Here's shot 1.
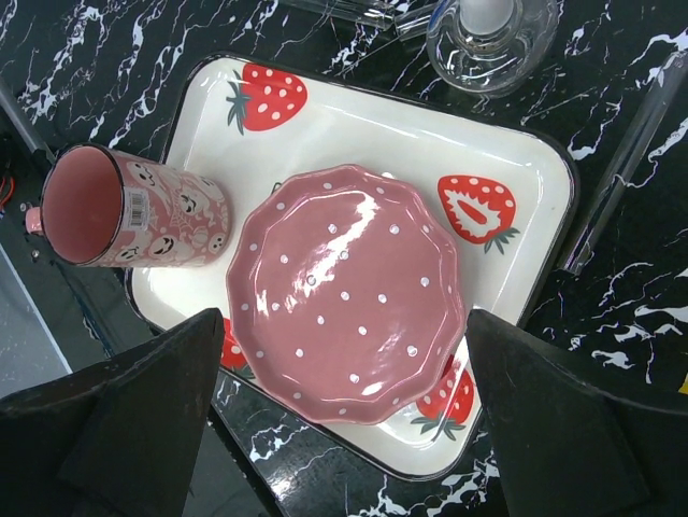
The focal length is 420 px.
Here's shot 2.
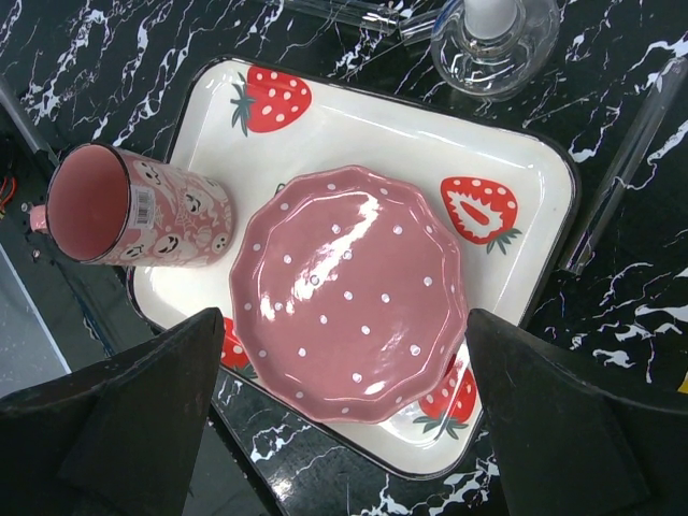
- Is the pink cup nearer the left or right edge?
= left
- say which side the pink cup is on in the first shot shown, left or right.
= left
